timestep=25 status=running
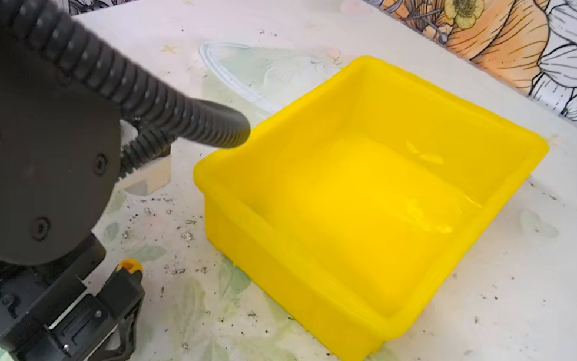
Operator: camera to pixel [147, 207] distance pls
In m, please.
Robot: Depth: 0.357 m.
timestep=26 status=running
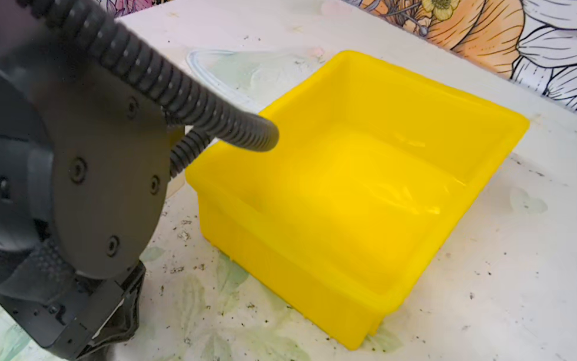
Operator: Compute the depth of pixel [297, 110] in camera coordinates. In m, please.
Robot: 0.395 m or so.
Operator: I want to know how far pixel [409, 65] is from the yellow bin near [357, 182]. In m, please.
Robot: Somewhere around 0.244 m.
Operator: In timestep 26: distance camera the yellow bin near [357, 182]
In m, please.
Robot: Depth: 0.419 m.
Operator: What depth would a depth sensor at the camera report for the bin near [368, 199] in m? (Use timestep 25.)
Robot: Maybe 0.404 m.
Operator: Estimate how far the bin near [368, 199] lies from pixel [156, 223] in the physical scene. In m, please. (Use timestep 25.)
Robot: About 0.204 m, straight-line.
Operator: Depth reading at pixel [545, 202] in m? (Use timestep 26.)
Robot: I'd estimate 0.434 m.
